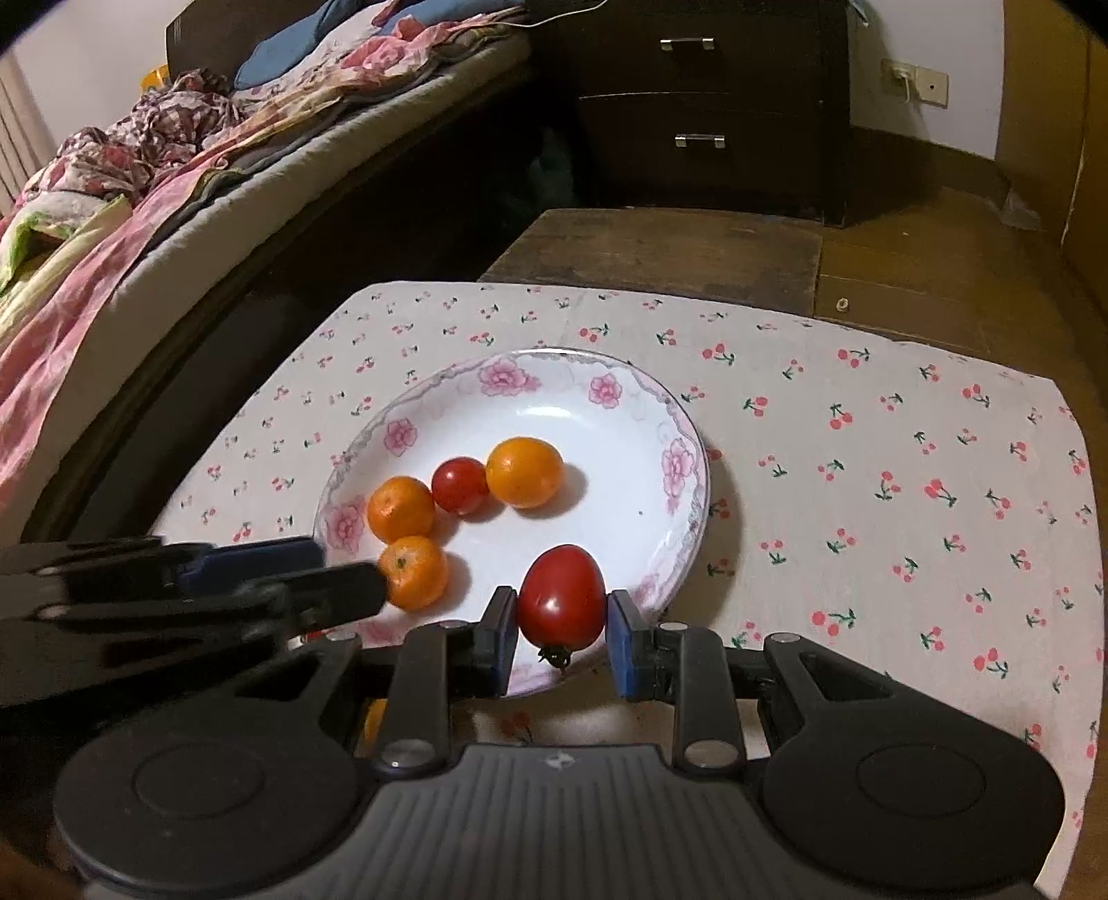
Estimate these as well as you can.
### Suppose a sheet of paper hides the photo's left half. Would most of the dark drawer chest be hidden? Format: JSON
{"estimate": "no"}

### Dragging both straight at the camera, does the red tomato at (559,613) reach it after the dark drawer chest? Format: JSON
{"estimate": "no"}

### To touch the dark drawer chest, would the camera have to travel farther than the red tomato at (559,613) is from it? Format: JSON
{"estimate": "yes"}

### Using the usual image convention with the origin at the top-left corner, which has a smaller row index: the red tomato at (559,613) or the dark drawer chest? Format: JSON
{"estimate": "the dark drawer chest"}

